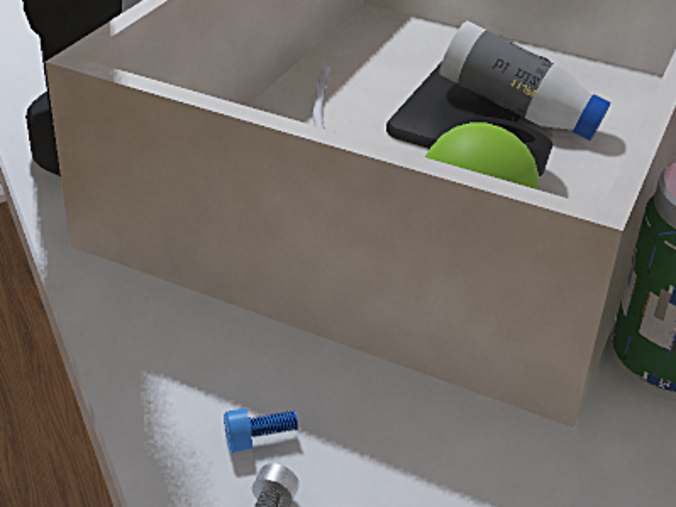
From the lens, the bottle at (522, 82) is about 69 centimetres away.
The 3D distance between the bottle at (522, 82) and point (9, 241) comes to 145 centimetres.
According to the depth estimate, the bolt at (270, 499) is 45 centimetres from the camera.
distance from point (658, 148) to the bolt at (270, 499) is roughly 24 centimetres
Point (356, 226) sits 49 centimetres from the camera.
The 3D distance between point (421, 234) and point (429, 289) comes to 3 centimetres.
